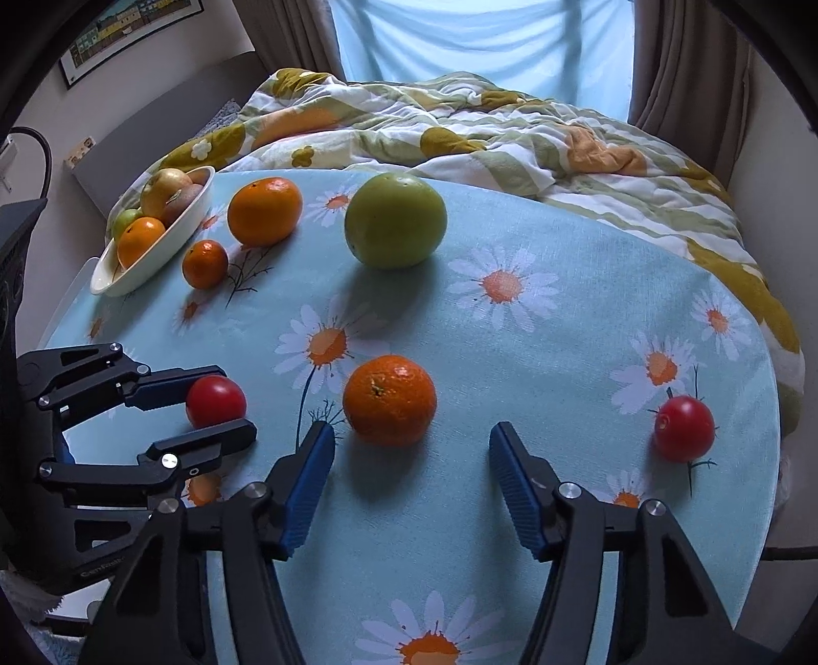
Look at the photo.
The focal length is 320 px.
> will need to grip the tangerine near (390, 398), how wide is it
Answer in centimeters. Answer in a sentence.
The width of the tangerine near (390, 398) is 3.5 centimeters.
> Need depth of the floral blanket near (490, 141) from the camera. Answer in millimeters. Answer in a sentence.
Looking through the camera, the floral blanket near (490, 141) is about 602 millimeters away.
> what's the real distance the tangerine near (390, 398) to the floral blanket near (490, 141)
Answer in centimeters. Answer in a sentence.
As the crow flies, the tangerine near (390, 398) to the floral blanket near (490, 141) is 73.2 centimeters.
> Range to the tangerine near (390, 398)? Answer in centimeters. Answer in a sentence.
Relative to the camera, the tangerine near (390, 398) sits at a depth of 10.8 centimeters.
